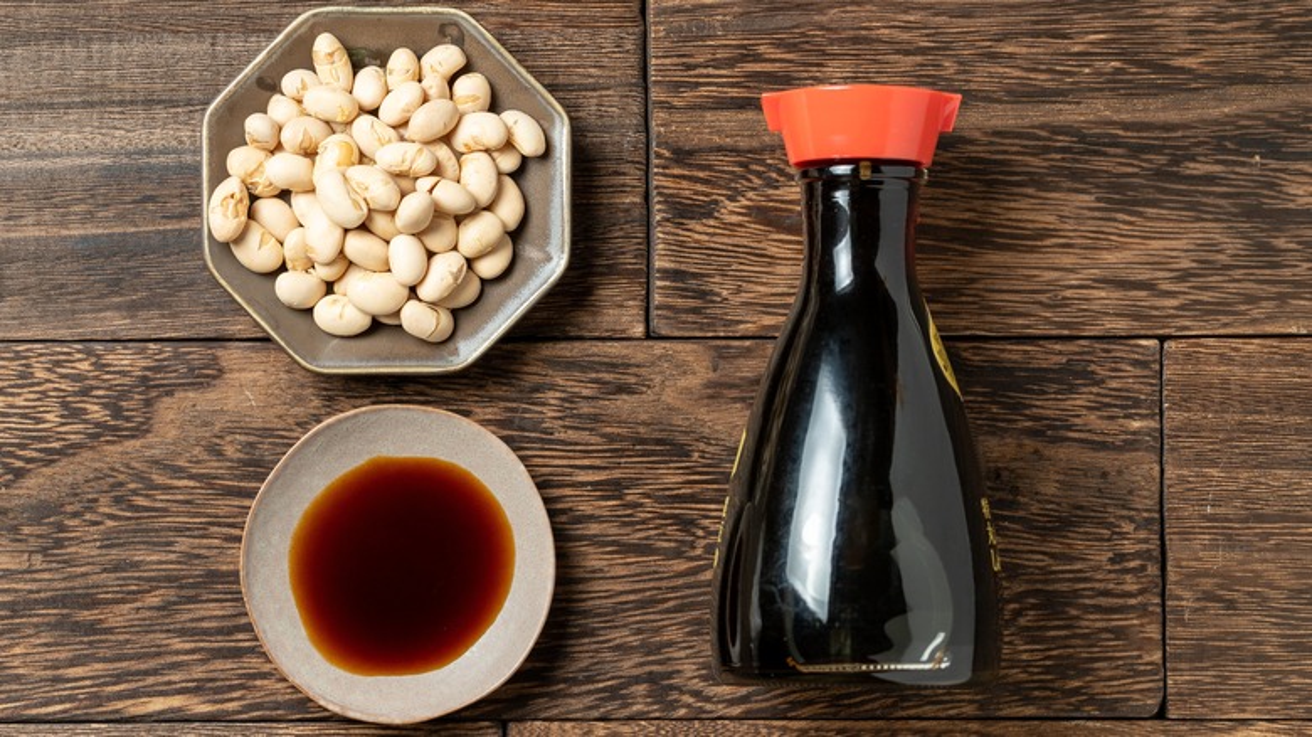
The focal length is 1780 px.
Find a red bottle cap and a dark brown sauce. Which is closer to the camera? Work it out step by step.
Red bottle cap: pixel (860, 121), depth ≈ 38.9 cm
Dark brown sauce: pixel (401, 566), depth ≈ 43.4 cm
Compare the depths: 38.9 < 43.4
Closer: red bottle cap
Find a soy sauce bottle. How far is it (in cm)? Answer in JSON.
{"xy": [858, 429], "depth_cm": 39.1}
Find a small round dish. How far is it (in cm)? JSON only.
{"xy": [325, 470], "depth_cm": 43.3}
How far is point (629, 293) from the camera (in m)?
0.44
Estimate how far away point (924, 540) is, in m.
0.39
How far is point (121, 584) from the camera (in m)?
0.44
